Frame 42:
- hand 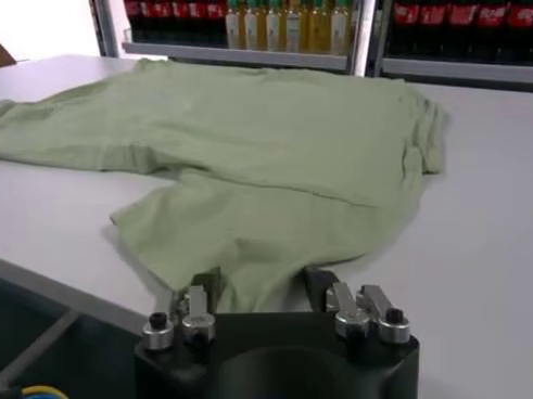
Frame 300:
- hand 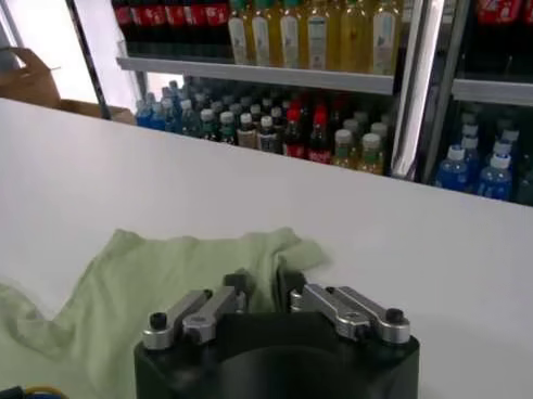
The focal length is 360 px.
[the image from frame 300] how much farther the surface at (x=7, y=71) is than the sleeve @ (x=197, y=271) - 2326 mm
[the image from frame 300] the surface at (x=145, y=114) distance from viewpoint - 1222 mm
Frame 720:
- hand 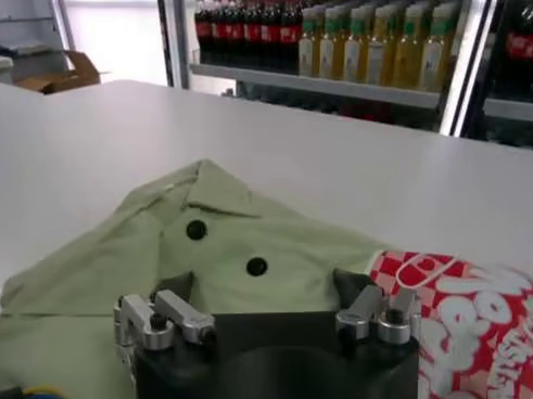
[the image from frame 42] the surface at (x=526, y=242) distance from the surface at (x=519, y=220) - 24 mm
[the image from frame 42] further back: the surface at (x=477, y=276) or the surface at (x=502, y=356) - The surface at (x=477, y=276)
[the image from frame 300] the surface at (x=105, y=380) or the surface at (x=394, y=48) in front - The surface at (x=105, y=380)
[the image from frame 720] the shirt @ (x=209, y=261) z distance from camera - 271 mm
